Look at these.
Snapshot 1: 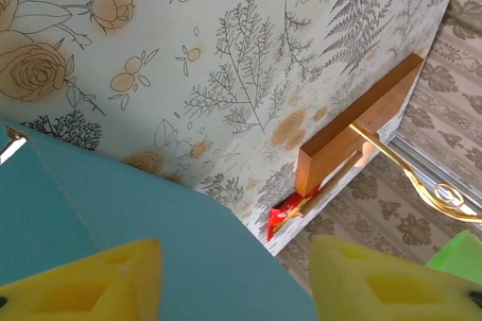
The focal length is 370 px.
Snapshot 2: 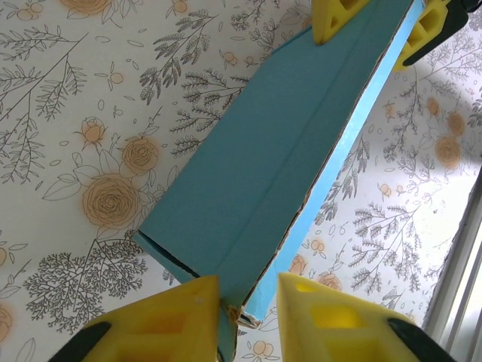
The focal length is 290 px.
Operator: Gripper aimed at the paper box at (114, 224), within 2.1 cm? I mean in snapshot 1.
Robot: No
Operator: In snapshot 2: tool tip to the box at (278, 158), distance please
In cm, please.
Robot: 6 cm
